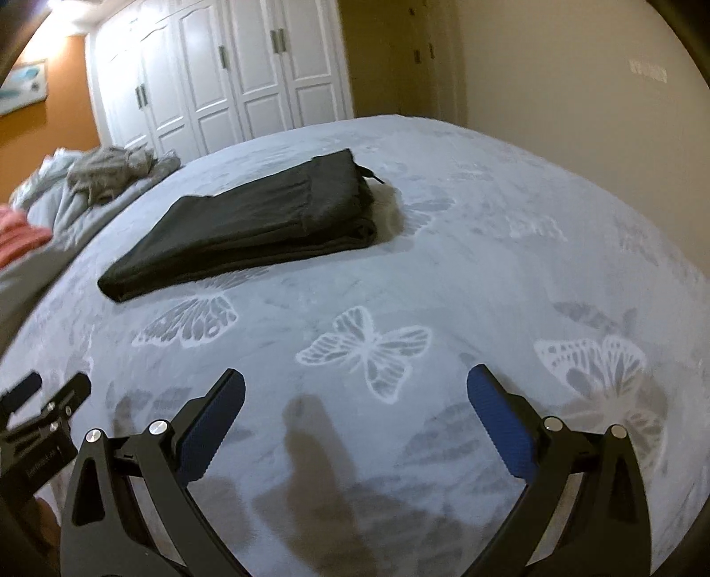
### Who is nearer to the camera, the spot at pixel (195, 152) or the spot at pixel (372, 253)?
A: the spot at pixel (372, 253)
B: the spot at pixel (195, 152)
A

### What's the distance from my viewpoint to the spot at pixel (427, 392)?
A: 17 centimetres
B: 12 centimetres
B

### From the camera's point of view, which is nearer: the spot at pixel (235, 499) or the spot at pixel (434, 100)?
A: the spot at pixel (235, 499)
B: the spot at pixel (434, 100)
A

